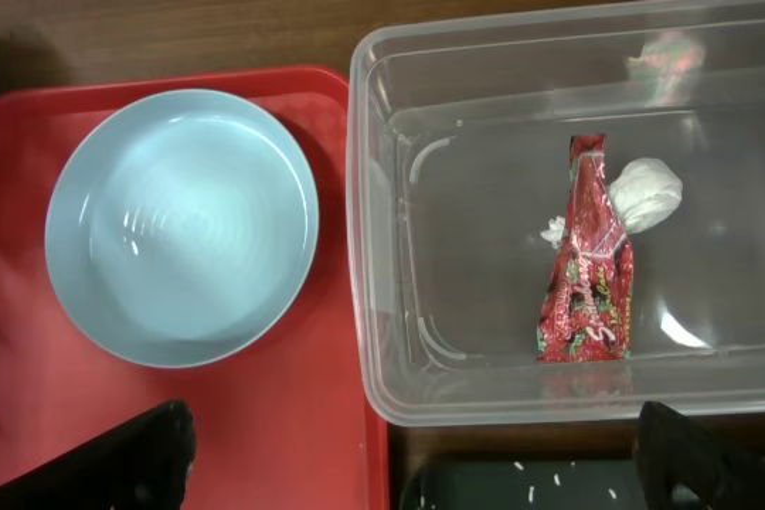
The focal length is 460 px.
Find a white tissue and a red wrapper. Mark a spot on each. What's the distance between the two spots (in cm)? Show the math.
White tissue: at (646, 190), depth ≈ 26.8 cm
Red wrapper: at (585, 313), depth ≈ 27.0 cm
Gap across the image ≈ 8.0 cm
Depth gap = 27.0 − 26.8 = 0.2 cm
Total distance = √(gap across the image² + depth gap²) = √(8.0² + 0.2²) = 8.0 cm
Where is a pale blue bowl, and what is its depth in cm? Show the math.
Pixel: (183, 211)
Edge pixels: (81, 329), (282, 128)
Size in the image = √((282 − 81)² + (329 − 128)²) = 284 px
True size ≈ 18.5 cm
Distance from the camera = focal length × true size / size in the image = 460 × 18.5 / 284 = 30.0 cm
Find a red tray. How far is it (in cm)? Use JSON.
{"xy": [286, 422], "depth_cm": 29.4}
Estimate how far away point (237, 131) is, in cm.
31.8
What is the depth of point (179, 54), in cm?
33.9
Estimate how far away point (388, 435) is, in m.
0.288
